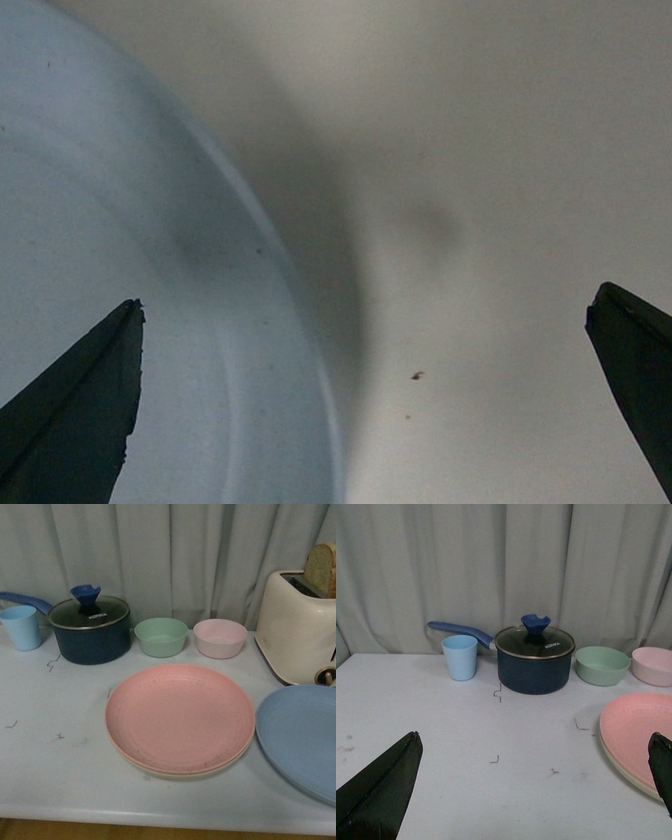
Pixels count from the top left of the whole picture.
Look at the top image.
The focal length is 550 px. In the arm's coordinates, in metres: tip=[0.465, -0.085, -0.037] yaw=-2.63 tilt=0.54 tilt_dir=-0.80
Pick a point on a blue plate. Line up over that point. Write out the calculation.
Blue plate: at (23, 256)
Spot straight below the gripper: (352, 271)
Offset right in the picture ~ -0.083 m
Offset up in the picture ~ 0.002 m
Picture right, in the arm's axes = (cos(yaw), sin(yaw)) = (cos(-2.63), sin(-2.63)) = (-0.872, -0.490)
Picture up, in the arm's axes = (-sin(yaw), cos(yaw)) = (0.490, -0.872)
Move = offset right * picture right + offset up * picture up = -0.083 * (-0.872, -0.490) + 0.002 * (0.490, -0.872) = (0.073, 0.039) m
New position = tip + move = (0.465, -0.085) + (0.073, 0.039) = (0.538, -0.046) m
Length of the move = sqrt(0.073**2 + 0.039**2) = 0.083 m
Lined up before moving (within 0.02 m)? 0.083 >= 0.02, so no
